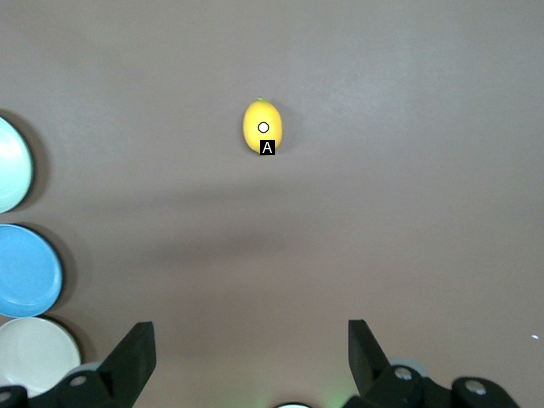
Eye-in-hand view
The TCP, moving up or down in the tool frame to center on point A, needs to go 14.2 centimetres up.
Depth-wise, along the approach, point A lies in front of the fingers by 38.2 centimetres.
